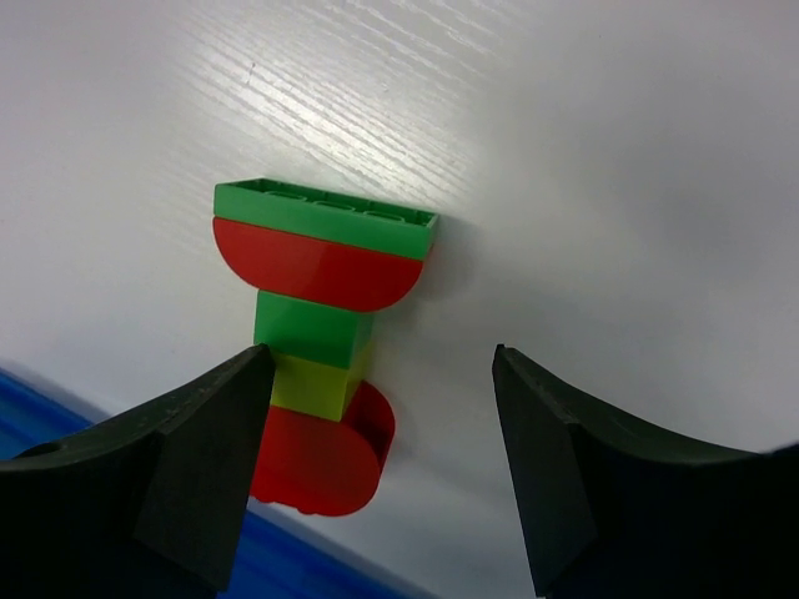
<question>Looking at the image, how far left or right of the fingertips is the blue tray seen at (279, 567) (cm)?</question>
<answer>Close to 4.4 centimetres to the left.</answer>
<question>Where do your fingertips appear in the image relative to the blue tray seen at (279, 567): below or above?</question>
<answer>The fingertips appear above the blue tray seen at (279, 567) in the image.</answer>
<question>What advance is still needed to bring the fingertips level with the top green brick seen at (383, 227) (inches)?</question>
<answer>The top green brick seen at (383, 227): 0.8 inches.</answer>
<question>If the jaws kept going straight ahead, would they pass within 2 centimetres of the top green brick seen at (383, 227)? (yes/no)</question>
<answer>no</answer>
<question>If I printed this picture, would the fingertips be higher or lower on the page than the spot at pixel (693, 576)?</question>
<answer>The fingertips are higher in the picture.</answer>
